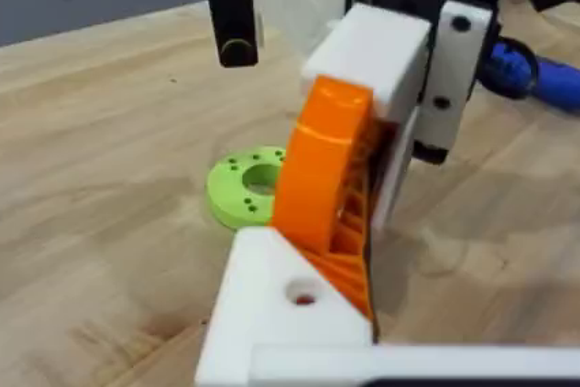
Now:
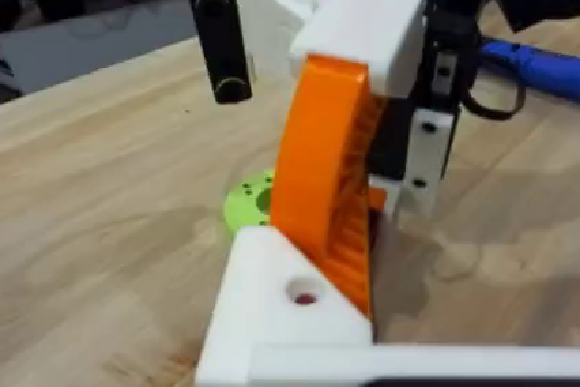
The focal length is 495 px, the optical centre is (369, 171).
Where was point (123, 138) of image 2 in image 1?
[103, 100]
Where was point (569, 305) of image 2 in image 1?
[548, 306]
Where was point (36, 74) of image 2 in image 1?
[6, 29]
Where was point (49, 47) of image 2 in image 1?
[23, 1]
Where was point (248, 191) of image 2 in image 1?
[234, 166]
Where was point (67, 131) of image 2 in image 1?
[44, 88]
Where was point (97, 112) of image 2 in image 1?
[77, 71]
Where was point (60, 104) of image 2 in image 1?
[38, 59]
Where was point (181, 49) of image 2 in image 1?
[170, 17]
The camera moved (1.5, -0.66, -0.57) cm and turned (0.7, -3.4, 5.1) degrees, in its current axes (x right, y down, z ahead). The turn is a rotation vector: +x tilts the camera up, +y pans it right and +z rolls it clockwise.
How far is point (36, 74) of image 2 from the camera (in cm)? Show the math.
Match in image 1: (6, 29)
Lens distortion: small
Without the rotation = (6, 29) rotated by (-0.7, 3.4, -5.1) degrees = (40, 71)
Parallax in x = 40 − 36 = 4 px, too small to triangulate
Depth by eye ≈ 137.4 cm
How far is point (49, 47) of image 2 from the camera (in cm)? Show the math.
Match in image 1: (23, 1)
Lens distortion: small
Without the rotation = (23, 1) rotated by (-0.7, 3.4, -5.1) degrees = (53, 43)
Parallax in x = 53 − 49 = 4 px, too small to triangulate
Depth by eye ≈ 136.8 cm
